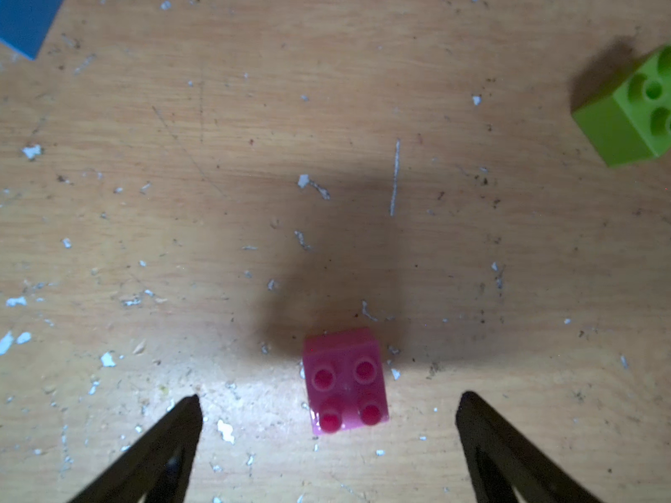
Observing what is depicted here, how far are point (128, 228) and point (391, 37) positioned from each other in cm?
14.3

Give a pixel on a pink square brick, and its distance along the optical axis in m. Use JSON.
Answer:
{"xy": [345, 383], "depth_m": 0.112}

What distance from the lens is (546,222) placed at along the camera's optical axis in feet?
0.457

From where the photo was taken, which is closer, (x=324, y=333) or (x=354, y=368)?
(x=354, y=368)

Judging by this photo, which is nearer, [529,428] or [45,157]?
[45,157]

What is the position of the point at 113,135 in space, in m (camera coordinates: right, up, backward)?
(-0.098, 0.048, -0.118)

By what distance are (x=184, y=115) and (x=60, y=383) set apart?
125 millimetres

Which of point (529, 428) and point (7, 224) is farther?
point (529, 428)

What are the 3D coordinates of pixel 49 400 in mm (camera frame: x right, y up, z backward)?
(-129, -62, -120)

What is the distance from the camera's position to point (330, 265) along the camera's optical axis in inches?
5.12

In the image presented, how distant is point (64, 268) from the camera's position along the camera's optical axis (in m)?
0.118

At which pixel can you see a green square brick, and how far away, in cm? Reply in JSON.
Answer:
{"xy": [646, 109], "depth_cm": 12.0}

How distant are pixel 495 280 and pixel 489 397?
0.174ft

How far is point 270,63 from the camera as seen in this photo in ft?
0.406

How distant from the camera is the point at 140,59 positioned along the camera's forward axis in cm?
11.8

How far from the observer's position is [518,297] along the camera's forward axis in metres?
0.139

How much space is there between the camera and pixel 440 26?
0.130m

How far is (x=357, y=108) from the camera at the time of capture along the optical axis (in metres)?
0.128

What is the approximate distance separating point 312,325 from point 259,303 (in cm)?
2.6
